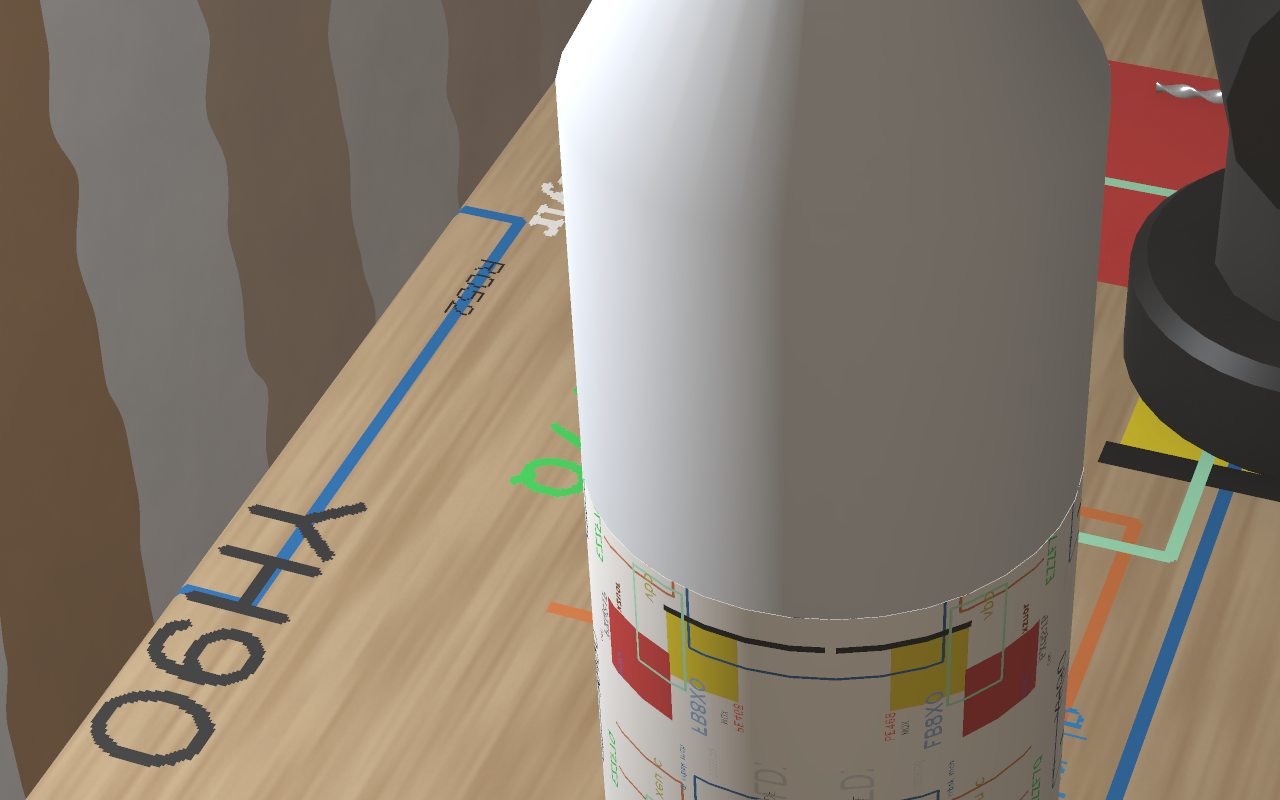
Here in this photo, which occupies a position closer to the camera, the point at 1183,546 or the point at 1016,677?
the point at 1016,677

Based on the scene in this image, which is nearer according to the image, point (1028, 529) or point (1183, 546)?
point (1028, 529)

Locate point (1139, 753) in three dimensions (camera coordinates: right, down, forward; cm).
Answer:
(11.3, 8.0, 66.3)

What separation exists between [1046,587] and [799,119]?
0.371 ft

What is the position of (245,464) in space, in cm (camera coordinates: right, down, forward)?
(-19.0, 3.1, 140.6)

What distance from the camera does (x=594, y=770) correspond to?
26.19 inches

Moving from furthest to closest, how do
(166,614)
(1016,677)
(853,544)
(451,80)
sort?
(451,80), (166,614), (1016,677), (853,544)

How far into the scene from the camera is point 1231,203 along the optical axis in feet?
2.376

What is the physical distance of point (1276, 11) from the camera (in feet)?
2.123

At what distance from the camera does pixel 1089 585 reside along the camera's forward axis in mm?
705

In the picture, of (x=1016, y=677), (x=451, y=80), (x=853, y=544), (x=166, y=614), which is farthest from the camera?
(x=451, y=80)

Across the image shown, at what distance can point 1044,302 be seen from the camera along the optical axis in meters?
0.453

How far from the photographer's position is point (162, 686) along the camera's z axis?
692mm

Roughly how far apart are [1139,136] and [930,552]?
402 millimetres

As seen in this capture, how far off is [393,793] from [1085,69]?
285 millimetres

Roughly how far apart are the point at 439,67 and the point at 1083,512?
0.851 m

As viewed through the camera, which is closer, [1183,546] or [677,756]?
[677,756]

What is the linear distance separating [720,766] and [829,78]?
0.460 ft

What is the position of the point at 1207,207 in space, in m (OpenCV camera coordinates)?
(0.148, -0.050, 0.762)

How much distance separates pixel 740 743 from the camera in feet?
1.650

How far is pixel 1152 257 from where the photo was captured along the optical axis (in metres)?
0.746

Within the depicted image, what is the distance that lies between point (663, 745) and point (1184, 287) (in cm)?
27.2

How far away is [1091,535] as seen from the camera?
28.30 inches
